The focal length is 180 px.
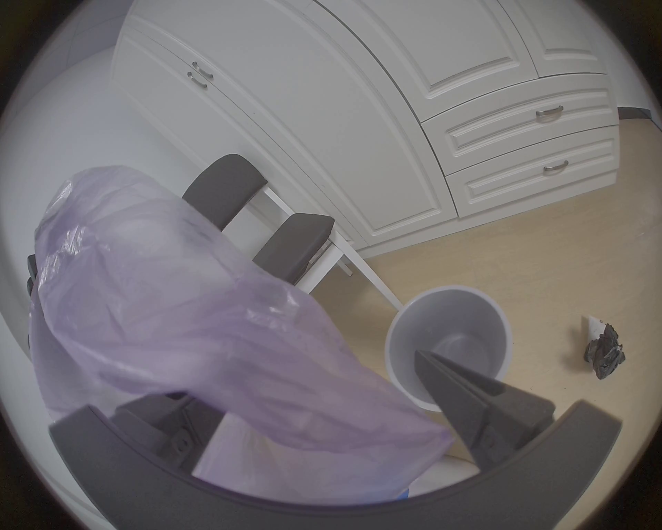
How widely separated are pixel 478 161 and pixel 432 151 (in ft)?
0.481

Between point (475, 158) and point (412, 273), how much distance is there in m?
0.459

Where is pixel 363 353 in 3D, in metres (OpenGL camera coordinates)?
(0.121, -0.315, -0.601)

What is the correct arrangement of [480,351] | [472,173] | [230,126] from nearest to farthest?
[480,351]
[472,173]
[230,126]

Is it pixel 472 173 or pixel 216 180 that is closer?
pixel 472 173

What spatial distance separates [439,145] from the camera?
0.399m

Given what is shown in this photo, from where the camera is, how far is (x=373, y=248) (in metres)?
0.836

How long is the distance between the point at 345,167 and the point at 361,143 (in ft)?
0.315

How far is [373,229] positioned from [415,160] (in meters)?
0.329

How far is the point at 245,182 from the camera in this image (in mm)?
577

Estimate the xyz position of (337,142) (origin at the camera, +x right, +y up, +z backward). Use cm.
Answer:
(2.1, 37.8, -48.2)

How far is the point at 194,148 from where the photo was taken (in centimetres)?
57.4

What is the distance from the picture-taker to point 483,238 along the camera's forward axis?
20.58 inches

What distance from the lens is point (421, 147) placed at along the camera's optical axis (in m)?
0.422

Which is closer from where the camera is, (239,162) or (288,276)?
(288,276)

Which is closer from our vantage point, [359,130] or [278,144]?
[359,130]

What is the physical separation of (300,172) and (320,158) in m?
0.098

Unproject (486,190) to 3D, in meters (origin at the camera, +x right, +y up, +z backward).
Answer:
(0.510, 0.245, -0.442)

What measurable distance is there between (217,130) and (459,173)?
851 mm

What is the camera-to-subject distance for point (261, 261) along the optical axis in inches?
21.56

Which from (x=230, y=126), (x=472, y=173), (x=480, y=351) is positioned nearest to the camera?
(x=480, y=351)

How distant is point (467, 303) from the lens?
301 millimetres

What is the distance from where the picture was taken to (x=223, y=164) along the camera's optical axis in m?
0.535
